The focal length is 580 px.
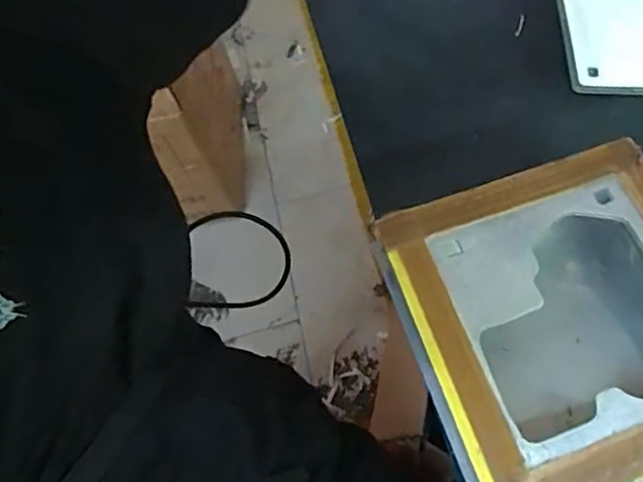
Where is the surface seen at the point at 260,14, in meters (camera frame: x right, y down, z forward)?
(-0.161, -0.636, 1.685)

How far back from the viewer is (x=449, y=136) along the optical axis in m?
0.50

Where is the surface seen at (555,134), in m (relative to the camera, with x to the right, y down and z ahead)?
(0.206, -0.094, 0.483)

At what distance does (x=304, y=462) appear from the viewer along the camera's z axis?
1.625 ft

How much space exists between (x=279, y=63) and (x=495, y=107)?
117.1 centimetres

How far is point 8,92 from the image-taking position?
1.532ft

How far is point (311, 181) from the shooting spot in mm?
1389

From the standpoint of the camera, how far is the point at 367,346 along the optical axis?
1.17 m

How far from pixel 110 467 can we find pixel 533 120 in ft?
1.41

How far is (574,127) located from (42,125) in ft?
1.39

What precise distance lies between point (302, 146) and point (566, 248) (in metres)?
1.09

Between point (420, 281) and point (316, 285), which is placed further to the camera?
point (316, 285)

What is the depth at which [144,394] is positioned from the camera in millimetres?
462

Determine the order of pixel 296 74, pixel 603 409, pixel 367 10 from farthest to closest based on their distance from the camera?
pixel 296 74 > pixel 367 10 > pixel 603 409

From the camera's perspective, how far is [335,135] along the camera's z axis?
1.46 meters

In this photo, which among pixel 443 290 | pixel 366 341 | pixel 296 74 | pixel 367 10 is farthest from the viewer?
pixel 296 74

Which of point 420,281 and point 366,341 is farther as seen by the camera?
point 366,341

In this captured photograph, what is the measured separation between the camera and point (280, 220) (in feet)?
4.34

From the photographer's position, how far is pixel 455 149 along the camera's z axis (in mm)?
492

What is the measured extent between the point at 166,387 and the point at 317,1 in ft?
1.36

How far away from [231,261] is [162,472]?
2.959 feet

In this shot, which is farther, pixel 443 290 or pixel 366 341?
pixel 366 341

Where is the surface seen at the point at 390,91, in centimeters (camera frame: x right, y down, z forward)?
(6.6, -14.0, 54.0)
